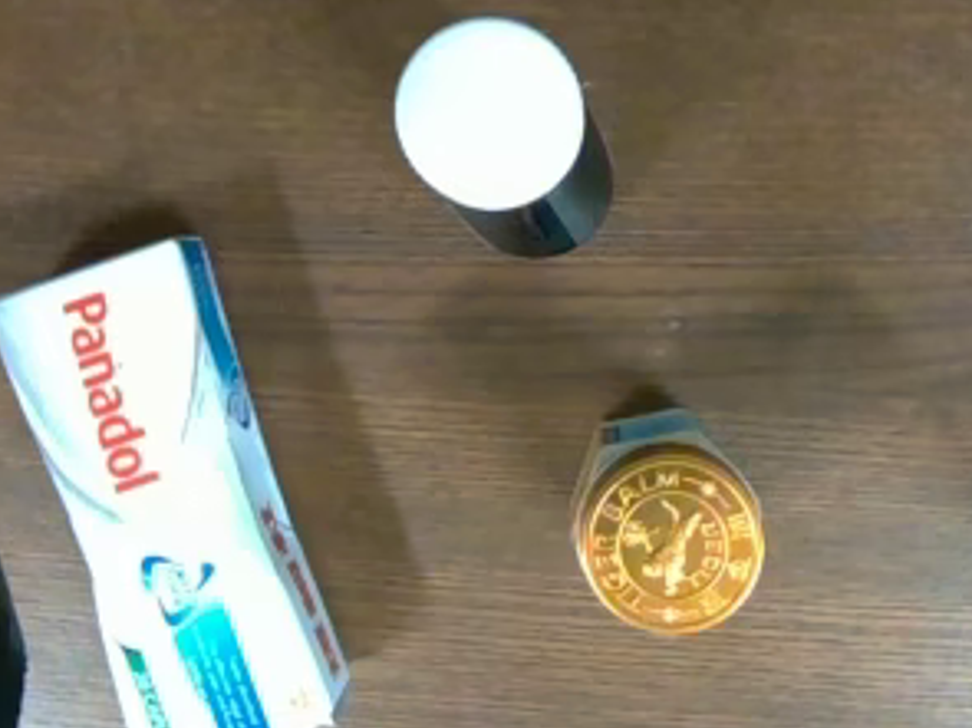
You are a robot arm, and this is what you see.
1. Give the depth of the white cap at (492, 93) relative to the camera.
Around 0.169 m.
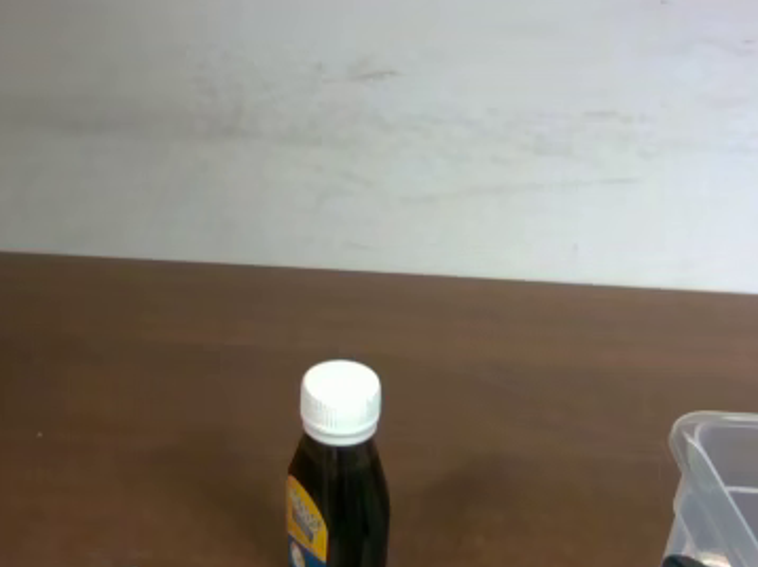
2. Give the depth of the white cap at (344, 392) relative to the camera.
Around 0.254 m.
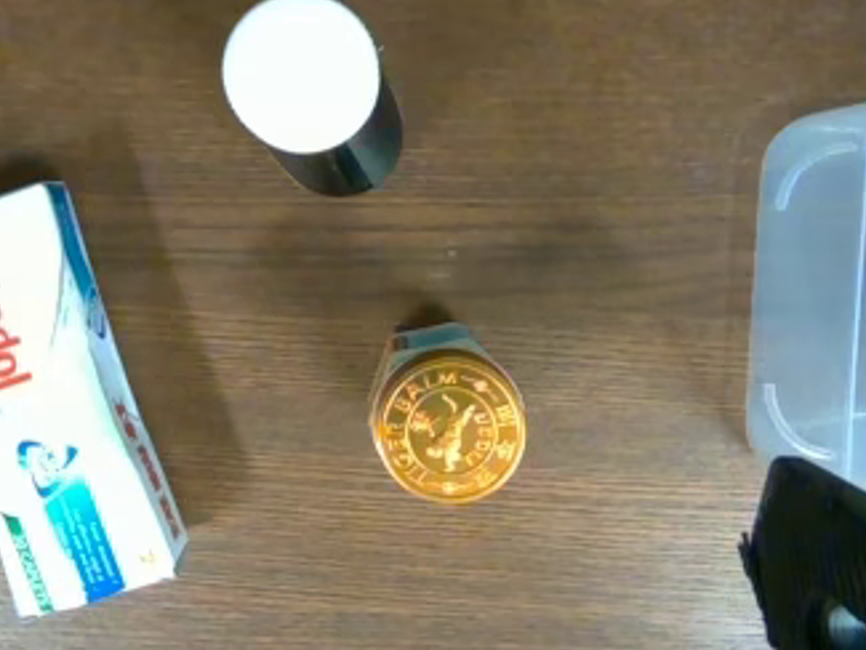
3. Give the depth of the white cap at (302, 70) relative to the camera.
Around 0.166 m.
